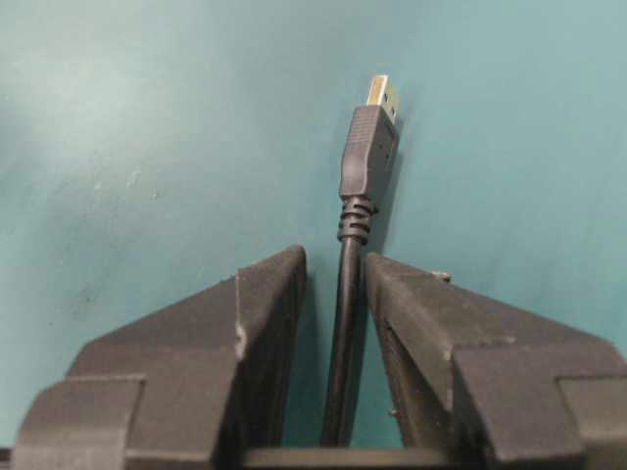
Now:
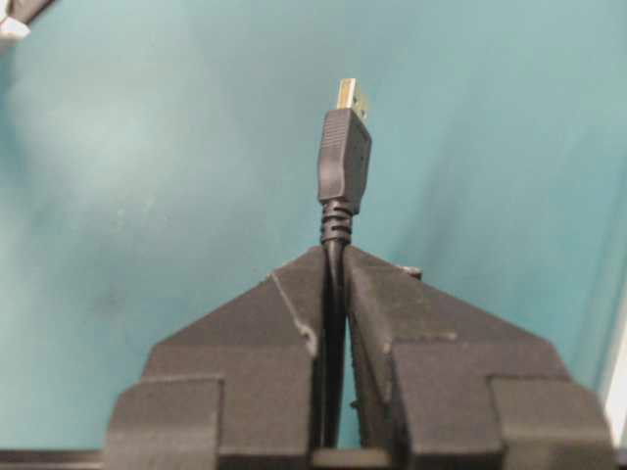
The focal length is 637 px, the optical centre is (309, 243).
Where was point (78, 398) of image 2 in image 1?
hidden
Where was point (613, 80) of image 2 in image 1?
out of view
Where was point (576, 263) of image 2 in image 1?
out of view
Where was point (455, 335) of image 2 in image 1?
on the gripper
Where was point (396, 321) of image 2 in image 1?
on the gripper
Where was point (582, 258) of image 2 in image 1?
out of view
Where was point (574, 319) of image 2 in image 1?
out of view
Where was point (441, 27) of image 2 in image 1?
out of view
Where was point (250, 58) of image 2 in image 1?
out of view
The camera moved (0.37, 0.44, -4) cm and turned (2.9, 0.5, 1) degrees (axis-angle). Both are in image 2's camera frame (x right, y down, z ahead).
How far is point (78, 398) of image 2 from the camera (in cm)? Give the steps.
Same point in image 1: hidden, so can't triangulate
Depth ≈ 19.1 cm
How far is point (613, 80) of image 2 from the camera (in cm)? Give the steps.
Same point in image 1: out of view, so can't triangulate
Depth ≈ 27.1 cm
